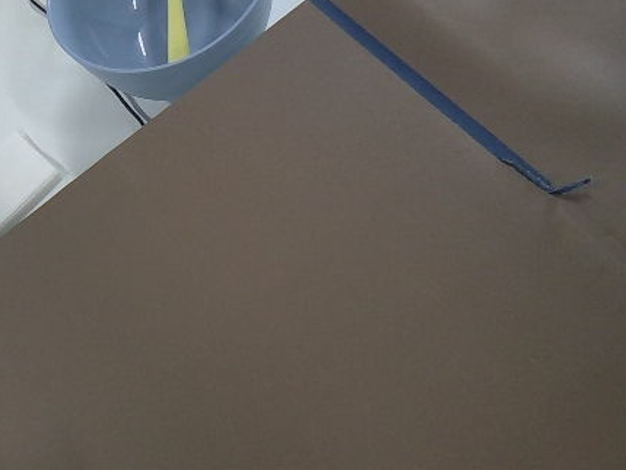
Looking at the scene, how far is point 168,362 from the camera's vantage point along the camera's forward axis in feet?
1.351

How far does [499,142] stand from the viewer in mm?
437

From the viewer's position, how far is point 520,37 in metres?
0.467

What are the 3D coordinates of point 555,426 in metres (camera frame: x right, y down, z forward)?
(0.127, 0.101, 0.363)

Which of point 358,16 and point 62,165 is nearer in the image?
point 358,16

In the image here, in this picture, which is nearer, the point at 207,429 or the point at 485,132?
the point at 207,429

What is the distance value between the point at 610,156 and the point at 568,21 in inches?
4.10

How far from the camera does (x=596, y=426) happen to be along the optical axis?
1.180 feet

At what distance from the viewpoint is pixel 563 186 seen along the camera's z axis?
1.372ft

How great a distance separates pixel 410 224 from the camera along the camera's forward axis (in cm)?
42.4

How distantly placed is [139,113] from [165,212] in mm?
197

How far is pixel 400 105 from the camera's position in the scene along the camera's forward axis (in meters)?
0.460

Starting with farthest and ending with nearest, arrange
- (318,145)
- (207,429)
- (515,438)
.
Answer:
(318,145), (207,429), (515,438)

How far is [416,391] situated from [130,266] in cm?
20.1

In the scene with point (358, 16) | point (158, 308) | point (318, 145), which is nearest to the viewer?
point (158, 308)

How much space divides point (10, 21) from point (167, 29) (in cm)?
20.6

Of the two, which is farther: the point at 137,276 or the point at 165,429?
the point at 137,276

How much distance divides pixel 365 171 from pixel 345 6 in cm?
13.7

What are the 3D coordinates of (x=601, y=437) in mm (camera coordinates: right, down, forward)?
(149, 105, 357)

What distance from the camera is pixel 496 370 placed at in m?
0.379

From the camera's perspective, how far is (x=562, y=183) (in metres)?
0.419

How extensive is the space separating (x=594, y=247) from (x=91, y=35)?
436mm

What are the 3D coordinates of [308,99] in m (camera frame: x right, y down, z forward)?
(-0.003, -0.093, 0.475)
